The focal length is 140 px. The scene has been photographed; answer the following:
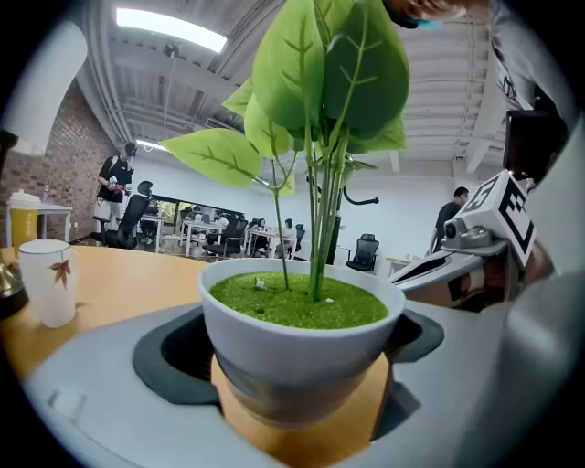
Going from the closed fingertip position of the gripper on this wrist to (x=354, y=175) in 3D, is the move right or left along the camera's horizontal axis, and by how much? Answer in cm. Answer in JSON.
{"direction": "right", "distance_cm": 150.3}

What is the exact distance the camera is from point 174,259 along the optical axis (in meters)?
0.361

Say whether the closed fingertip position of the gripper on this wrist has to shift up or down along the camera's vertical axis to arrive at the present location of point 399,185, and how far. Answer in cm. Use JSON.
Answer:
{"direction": "up", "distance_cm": 125.0}

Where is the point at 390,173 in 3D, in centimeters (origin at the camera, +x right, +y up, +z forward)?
(228.3, 153.9, 297.3)

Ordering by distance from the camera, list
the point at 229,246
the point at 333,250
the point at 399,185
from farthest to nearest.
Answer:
1. the point at 399,185
2. the point at 229,246
3. the point at 333,250

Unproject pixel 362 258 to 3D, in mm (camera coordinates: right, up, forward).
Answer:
(1451, -566, 3052)

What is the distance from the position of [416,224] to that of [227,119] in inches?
186.04

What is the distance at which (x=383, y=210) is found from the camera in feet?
10.180

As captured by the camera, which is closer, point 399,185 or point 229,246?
point 229,246

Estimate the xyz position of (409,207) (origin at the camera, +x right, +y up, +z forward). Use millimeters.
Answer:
(2547, 613, 2734)

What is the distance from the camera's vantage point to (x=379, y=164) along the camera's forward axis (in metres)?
3.141

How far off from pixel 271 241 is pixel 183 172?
3.745 m

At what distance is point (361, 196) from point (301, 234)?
208.5cm

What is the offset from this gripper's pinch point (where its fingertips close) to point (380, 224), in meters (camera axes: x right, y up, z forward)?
(1.971, 0.291, 3.021)

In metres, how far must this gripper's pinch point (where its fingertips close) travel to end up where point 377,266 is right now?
3.612

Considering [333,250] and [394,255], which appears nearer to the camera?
[333,250]

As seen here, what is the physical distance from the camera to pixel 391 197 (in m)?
2.983

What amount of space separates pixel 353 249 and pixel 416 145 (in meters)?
2.833

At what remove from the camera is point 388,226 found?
9.878ft

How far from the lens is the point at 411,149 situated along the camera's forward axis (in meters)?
2.233

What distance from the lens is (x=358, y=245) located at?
3197 mm

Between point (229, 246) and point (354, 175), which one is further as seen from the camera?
point (354, 175)

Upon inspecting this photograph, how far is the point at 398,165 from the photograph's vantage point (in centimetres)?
253.1

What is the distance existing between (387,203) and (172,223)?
21.651ft

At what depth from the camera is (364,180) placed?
3412 mm

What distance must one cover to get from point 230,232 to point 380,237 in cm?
334.6

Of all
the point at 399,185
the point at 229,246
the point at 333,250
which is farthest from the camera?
the point at 399,185
